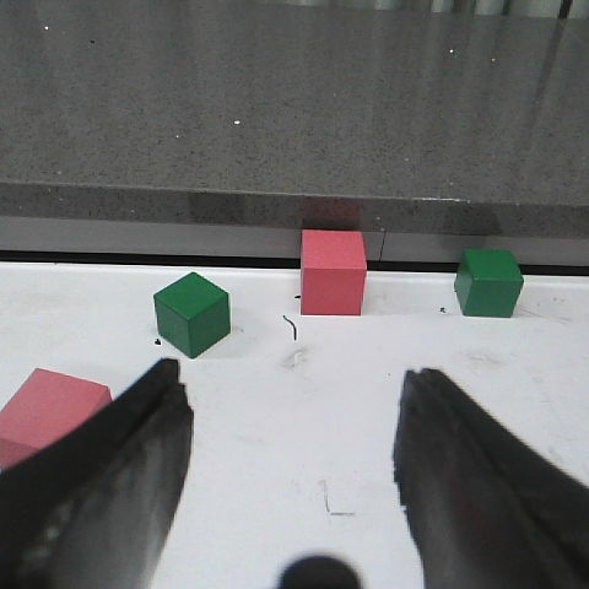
Looking from the camera, on which side of the green cube located at column 193, row 313 would you fail to find the pink cube located at column 333, row 273, right or left?
Left.

Which direction, as seen by the camera, would carry the pink cube located at column 333, row 273 away from the green cube located at column 193, row 313 rather than toward it: right or left?
Right.

